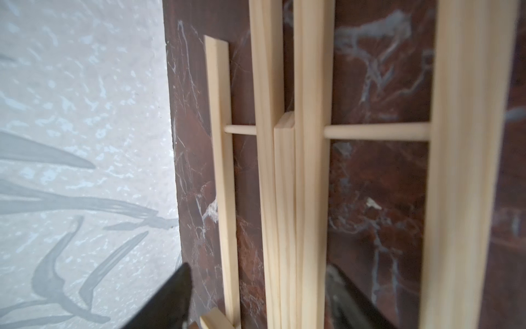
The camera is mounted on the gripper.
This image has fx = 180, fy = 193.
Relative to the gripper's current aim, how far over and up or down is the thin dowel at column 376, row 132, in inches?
2.0 inches to the right; 2.5 inches up

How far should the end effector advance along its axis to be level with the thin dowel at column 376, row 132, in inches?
0.6 inches

